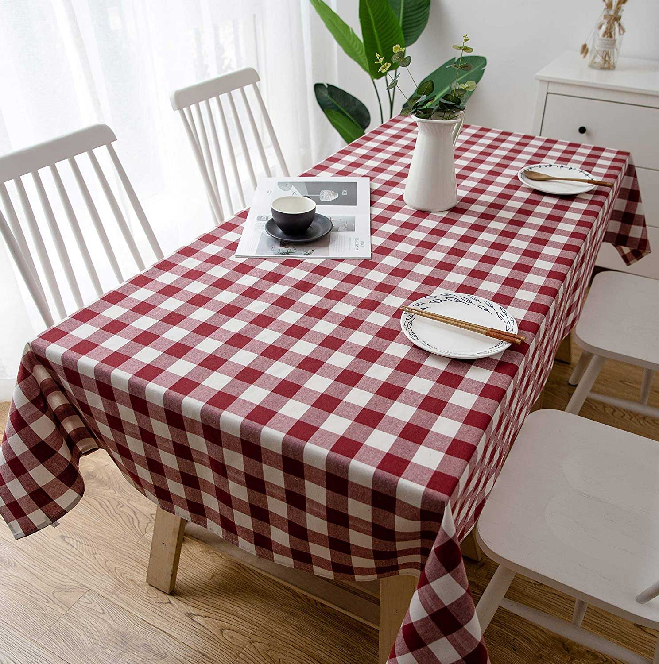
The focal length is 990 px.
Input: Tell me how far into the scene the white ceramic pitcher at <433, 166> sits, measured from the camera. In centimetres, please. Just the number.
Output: 212.8
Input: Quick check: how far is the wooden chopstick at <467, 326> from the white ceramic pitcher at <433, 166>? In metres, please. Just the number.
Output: 0.490
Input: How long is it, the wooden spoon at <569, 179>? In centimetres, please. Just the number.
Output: 21.3
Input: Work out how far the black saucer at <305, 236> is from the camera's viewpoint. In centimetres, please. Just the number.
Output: 206.8
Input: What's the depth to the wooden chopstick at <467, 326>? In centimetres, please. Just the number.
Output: 178.0
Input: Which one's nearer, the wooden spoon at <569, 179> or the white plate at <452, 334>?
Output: white plate
